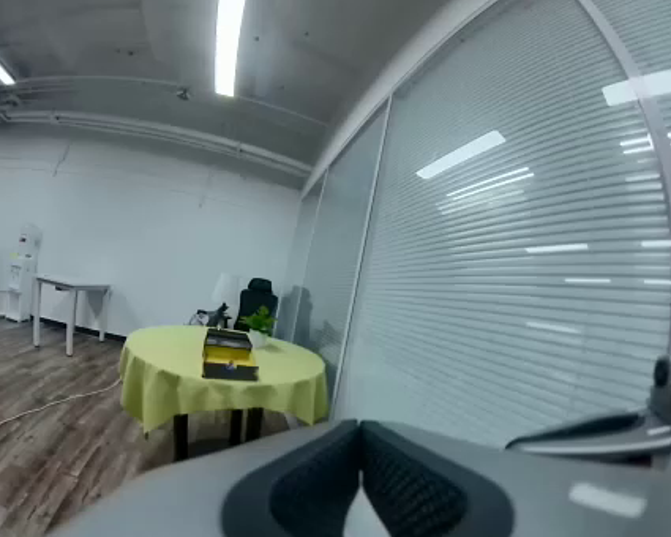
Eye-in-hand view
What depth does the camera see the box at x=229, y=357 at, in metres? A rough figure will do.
Estimated at 0.95 m.
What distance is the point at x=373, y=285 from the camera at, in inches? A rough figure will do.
Roughly 41 in from the viewpoint.
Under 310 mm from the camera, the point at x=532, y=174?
No
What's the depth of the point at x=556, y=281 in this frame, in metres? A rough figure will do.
The point at x=556, y=281 sits about 0.37 m away.
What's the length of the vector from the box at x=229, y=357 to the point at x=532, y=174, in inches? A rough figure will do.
Straight line: 48 in.
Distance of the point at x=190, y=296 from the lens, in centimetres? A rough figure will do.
The point at x=190, y=296 sits about 295 cm away.
